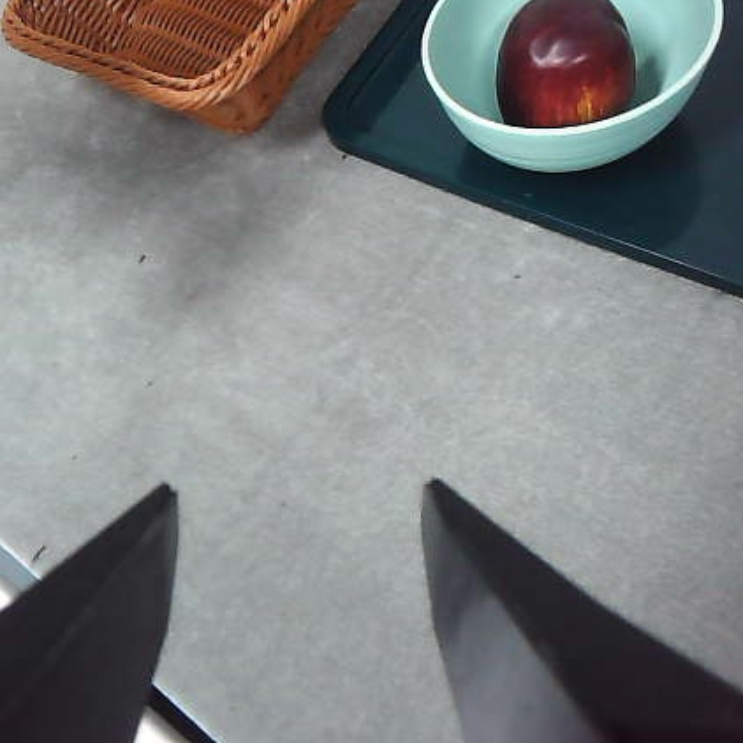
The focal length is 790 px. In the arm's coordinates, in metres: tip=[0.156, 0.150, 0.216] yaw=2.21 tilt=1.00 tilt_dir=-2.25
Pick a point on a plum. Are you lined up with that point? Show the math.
Plum: pixel (564, 57)
Spot straight below the gripper: (498, 694)
Offset right in the image ≈ 0.067 m
Offset up in the image ≈ 0.227 m
Image right, in the arm's axes = (cos(yaw), sin(yaw)) = (cos(2.21), sin(2.21)) = (-0.597, 0.803)
Image up, in the arm's axes = (-sin(yaw), cos(yaw)) = (-0.803, -0.597)
Move = offset right · image right + offset up · image up = 0.067 · (-0.597, 0.803) + 0.227 · (-0.803, -0.597) = (-0.222, -0.082) m
New position = tip + move = (0.156, 0.150) + (-0.222, -0.082) = (-0.066, 0.068) m
Distance to move = √((-0.222)² + (-0.082)²) = 0.237 m
Lined up (within 0.02 m)? 0.237 ≥ 0.02, so no
